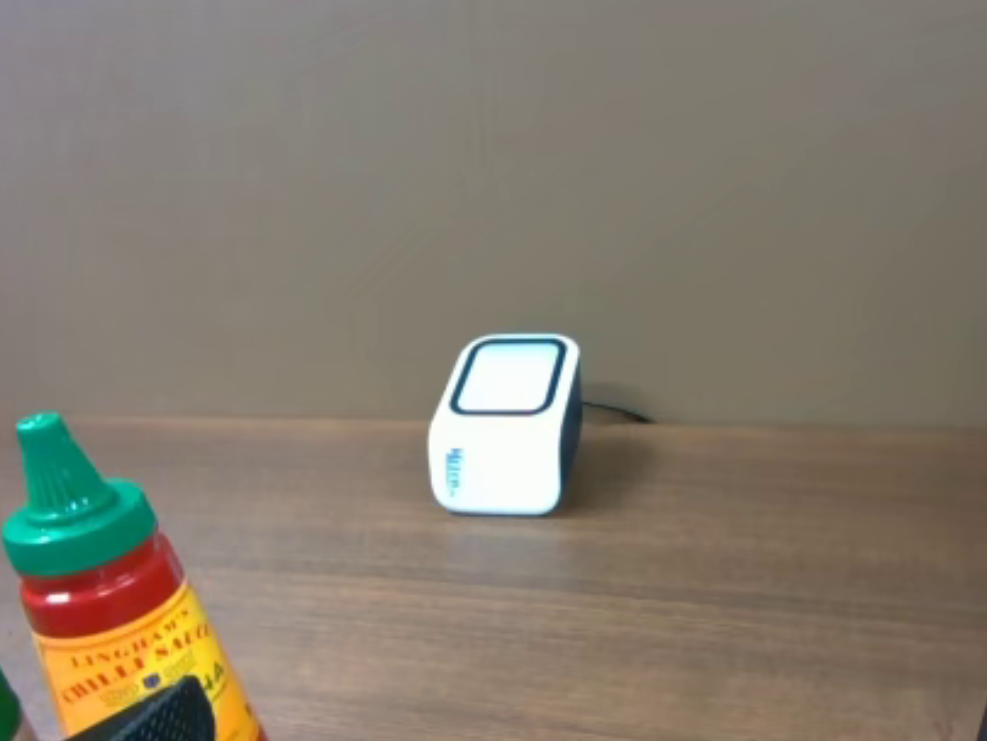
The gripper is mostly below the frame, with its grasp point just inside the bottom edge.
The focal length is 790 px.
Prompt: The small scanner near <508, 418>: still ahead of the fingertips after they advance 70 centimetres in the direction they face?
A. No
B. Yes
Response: A. No

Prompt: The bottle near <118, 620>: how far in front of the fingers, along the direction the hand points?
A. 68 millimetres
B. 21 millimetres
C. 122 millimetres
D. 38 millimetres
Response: C. 122 millimetres

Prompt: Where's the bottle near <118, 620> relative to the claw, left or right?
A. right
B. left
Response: B. left

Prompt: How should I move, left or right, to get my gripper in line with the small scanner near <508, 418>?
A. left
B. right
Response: A. left

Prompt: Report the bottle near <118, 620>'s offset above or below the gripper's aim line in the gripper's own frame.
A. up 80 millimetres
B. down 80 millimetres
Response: B. down 80 millimetres

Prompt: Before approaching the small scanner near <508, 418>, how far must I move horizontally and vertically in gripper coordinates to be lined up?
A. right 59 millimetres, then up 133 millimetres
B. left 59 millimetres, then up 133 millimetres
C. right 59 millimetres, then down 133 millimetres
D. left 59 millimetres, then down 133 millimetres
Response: D. left 59 millimetres, then down 133 millimetres

